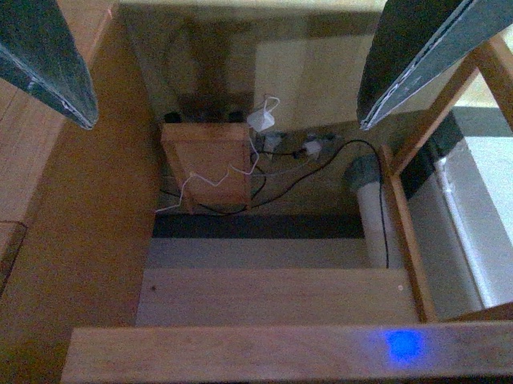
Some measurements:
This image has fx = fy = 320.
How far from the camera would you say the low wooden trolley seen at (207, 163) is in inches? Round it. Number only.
40
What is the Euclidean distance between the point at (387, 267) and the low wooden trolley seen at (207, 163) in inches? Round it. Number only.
25
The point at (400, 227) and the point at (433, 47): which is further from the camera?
point at (400, 227)
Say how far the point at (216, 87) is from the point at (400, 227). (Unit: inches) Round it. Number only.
27
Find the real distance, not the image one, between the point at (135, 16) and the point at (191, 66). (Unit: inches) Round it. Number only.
6
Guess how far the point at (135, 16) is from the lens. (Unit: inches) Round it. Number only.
27
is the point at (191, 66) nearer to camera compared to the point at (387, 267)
Yes.
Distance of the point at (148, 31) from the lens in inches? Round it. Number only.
29
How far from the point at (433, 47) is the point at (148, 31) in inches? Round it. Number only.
31
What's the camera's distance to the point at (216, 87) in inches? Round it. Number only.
34
